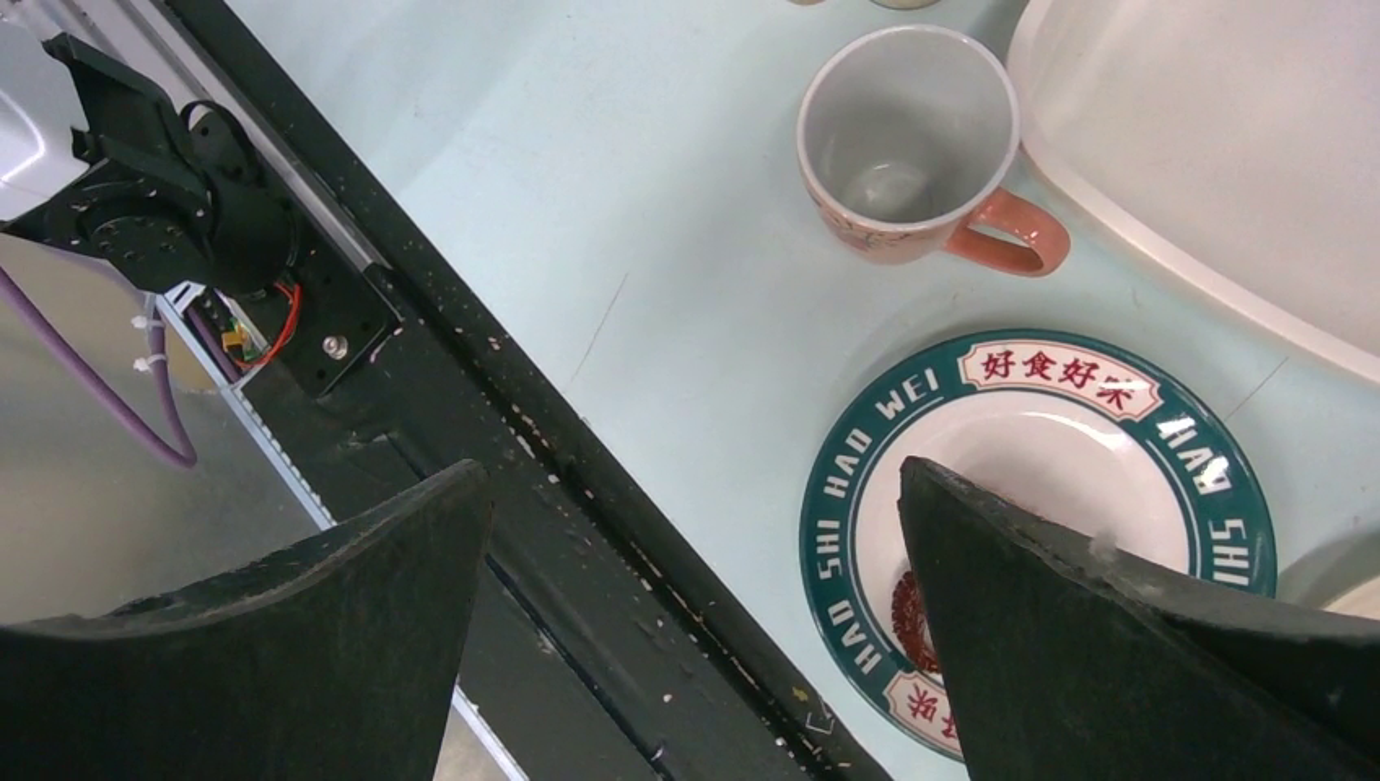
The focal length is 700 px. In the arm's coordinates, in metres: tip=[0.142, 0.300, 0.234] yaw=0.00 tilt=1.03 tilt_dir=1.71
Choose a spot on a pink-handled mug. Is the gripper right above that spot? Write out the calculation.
Pink-handled mug: at (907, 129)
Going straight down, the gripper lands at: (793, 481)
Gap right in the picture ≈ 0.060 m
Gap up in the picture ≈ 0.159 m
Picture right, in the arm's axes = (cos(yaw), sin(yaw)) = (cos(0.00), sin(0.00)) = (1.000, 0.000)
Picture up, in the arm's axes = (-sin(yaw), cos(yaw)) = (0.000, 1.000)
Move = gap right * picture right + gap up * picture up = 0.060 * (1.000, 0.000) + 0.159 * (0.000, 1.000) = (0.060, 0.159) m
Target = tip + move = (0.142, 0.300) + (0.060, 0.159) = (0.202, 0.459) m
Length of the move = sqrt(0.060^2 + 0.159^2) = 0.170 m
Lined up (within 0.02 m)? 0.170 >= 0.02, so no
